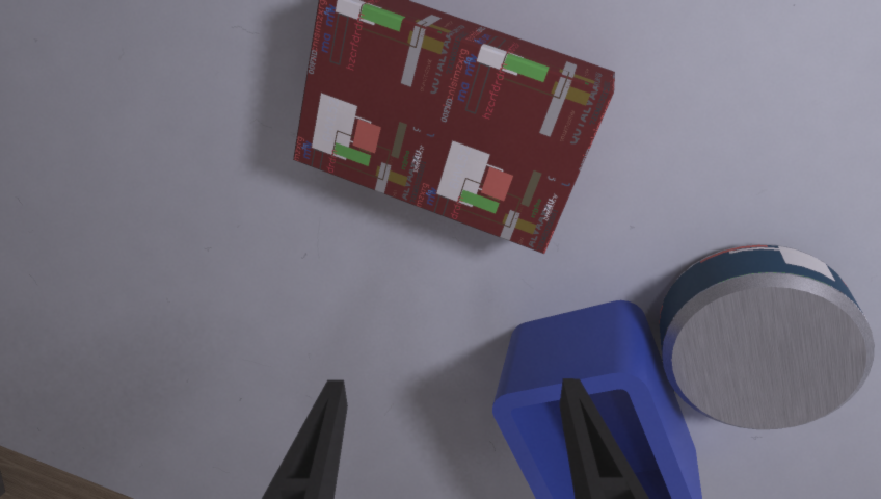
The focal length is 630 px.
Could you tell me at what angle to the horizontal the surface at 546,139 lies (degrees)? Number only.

0

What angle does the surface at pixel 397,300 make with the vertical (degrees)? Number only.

90

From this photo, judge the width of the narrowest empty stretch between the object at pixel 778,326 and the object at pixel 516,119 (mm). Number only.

65

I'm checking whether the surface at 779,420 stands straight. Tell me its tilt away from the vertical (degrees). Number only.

90

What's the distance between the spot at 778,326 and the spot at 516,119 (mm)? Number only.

142

